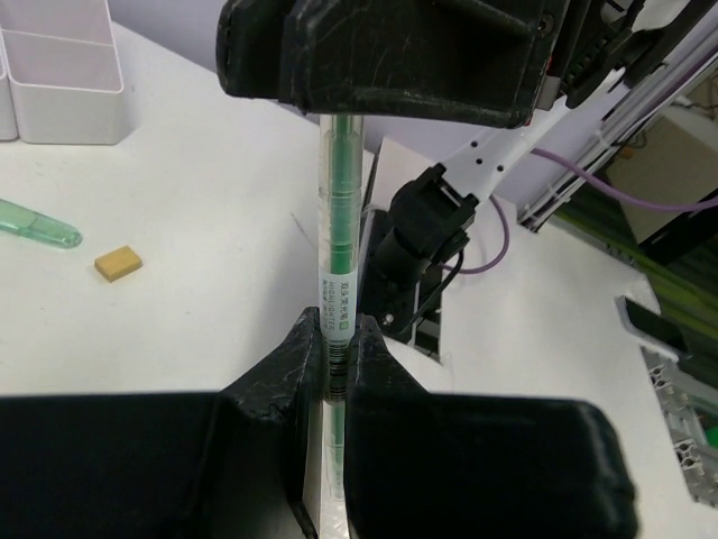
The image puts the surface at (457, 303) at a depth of 589 millimeters.
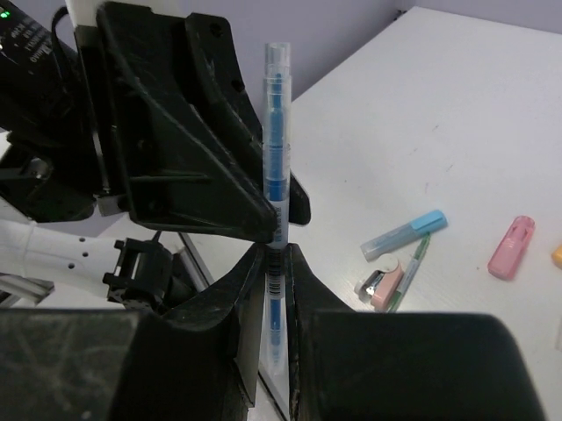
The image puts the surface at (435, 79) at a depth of 614 millimeters.
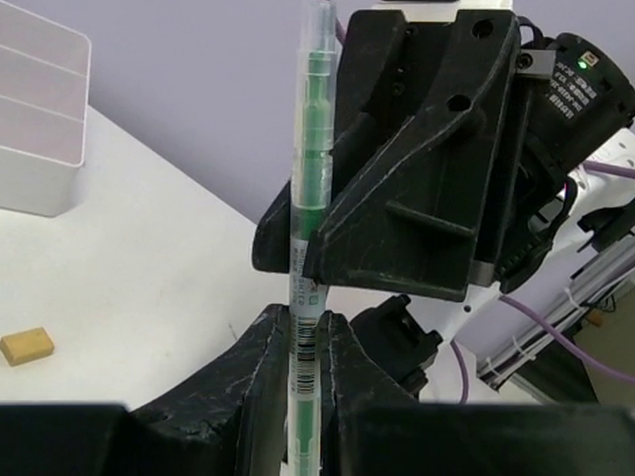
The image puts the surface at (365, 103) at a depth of 185 millimeters.
